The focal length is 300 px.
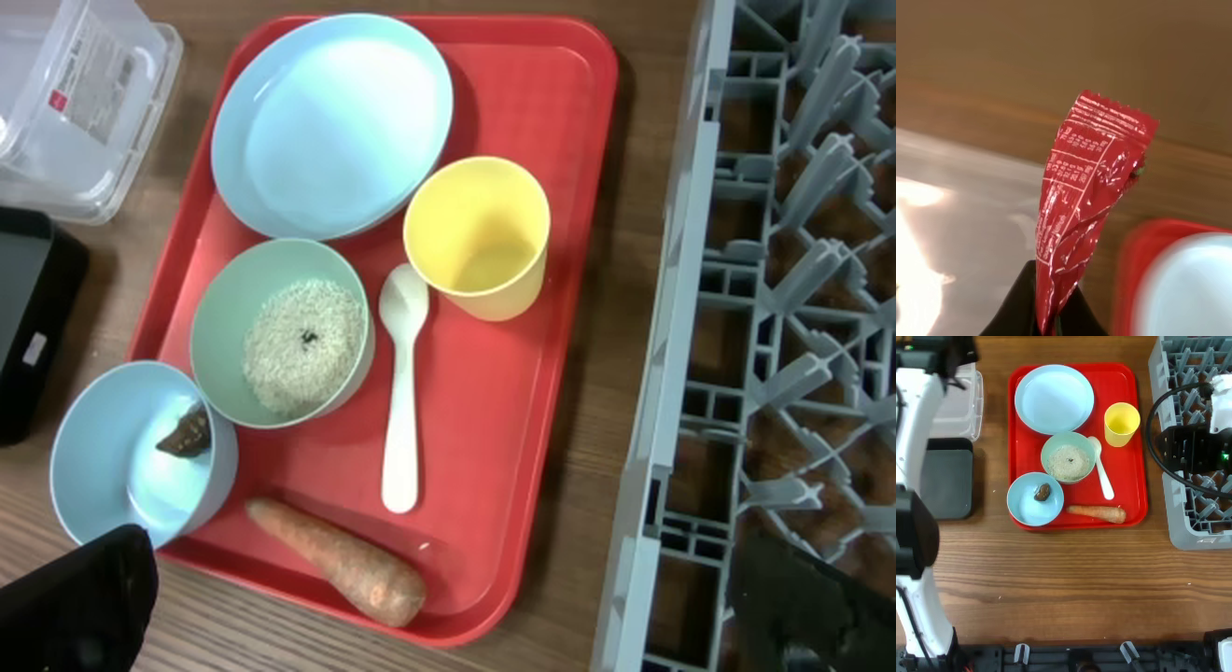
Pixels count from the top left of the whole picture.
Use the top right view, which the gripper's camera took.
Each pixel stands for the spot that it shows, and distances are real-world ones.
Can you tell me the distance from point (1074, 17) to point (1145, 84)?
0.131m

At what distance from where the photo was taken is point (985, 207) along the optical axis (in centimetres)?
29.9

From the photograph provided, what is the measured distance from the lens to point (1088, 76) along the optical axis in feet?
1.209

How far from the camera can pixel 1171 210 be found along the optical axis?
1.065ft

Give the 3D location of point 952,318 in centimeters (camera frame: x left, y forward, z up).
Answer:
(9.9, 26.1, -13.3)

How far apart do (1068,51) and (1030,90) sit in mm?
74

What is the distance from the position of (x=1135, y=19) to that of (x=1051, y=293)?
0.422 metres

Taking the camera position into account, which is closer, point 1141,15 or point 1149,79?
point 1149,79

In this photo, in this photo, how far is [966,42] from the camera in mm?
363

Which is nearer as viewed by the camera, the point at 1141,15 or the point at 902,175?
the point at 902,175

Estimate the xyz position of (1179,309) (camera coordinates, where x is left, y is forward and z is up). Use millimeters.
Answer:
(-107, 286, -132)

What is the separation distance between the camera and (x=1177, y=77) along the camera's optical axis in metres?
0.383

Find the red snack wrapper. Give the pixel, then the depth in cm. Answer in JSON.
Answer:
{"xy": [1090, 177], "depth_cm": 7.6}

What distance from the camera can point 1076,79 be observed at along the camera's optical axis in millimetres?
365

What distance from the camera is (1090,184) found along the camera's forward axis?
0.075 metres

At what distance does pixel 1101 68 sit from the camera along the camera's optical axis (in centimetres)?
37.6

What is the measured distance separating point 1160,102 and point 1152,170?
0.285ft

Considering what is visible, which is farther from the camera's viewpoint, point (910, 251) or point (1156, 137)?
point (1156, 137)
